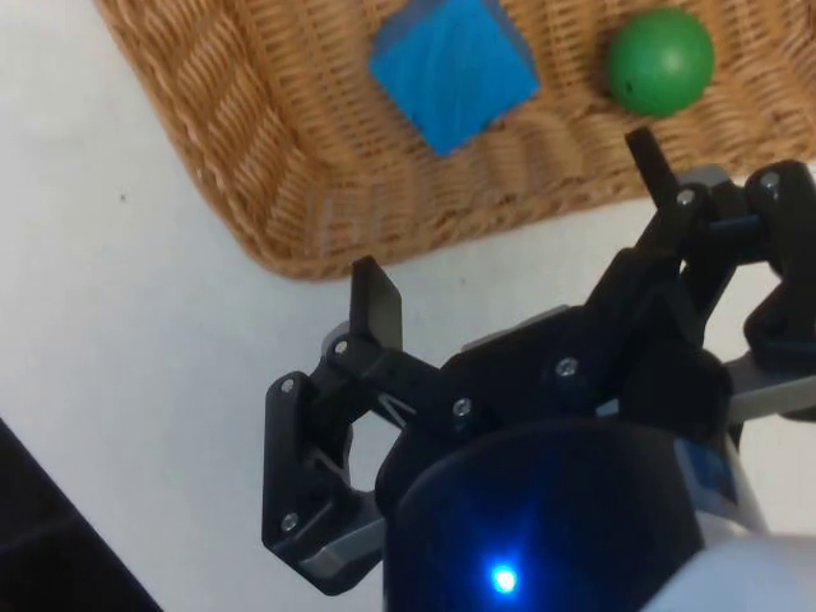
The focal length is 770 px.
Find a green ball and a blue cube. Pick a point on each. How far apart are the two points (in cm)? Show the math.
Green ball: at (659, 61), depth ≈ 31.3 cm
Blue cube: at (453, 72), depth ≈ 30.2 cm
Offset across the image ≈ 8.4 cm
Depth offset = 31.3 - 30.2 = 1.1 cm
Distance = √(offset across the image² + depth offset²) = √(8.4² + 1.1²) = 8.5 cm
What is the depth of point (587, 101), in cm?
35.9
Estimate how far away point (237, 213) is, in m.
0.349
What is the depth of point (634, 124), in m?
0.347
